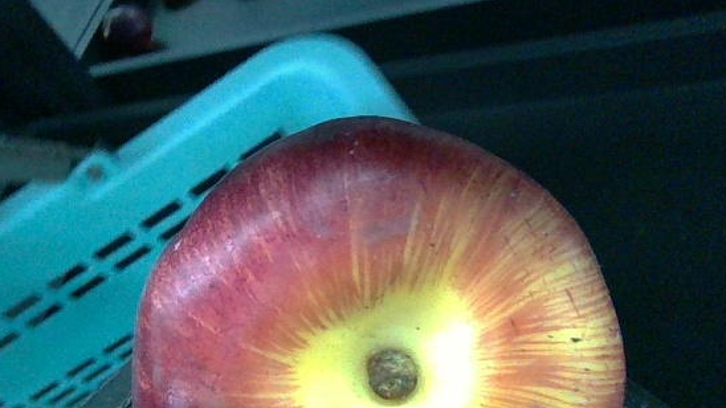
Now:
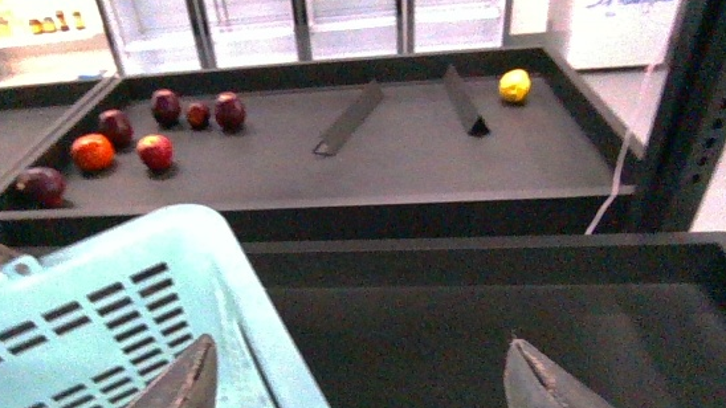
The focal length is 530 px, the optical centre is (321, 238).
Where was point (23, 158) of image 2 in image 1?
out of view
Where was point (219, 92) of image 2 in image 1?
out of view
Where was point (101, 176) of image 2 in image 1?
[187, 5]
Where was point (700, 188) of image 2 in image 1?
out of view
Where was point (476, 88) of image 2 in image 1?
out of view
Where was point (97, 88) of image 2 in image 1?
out of view
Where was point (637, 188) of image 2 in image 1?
out of view
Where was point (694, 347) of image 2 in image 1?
out of view
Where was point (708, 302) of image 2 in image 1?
out of view
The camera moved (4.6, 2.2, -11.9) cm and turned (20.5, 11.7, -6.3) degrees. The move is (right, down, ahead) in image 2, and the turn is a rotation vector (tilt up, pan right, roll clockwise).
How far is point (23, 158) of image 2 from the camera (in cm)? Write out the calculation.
In image 1: out of view, so can't triangulate
Depth by eye: about 106.4 cm
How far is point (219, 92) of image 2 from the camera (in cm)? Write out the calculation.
In image 1: out of view, so can't triangulate
Depth by eye: about 143.8 cm
